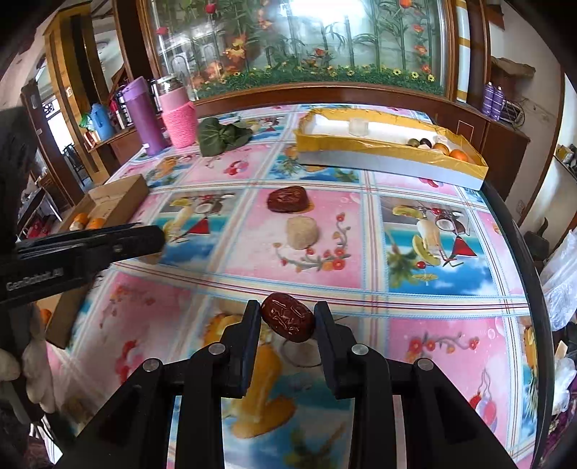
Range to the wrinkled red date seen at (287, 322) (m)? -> About 0.111 m
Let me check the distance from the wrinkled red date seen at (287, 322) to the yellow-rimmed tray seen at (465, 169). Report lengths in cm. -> About 30.6 cm
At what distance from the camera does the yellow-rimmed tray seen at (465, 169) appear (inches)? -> About 8.5 in
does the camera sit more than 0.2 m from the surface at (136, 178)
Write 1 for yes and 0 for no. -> 1
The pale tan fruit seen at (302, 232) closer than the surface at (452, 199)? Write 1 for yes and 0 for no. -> 1
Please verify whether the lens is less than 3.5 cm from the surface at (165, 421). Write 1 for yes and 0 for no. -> 0
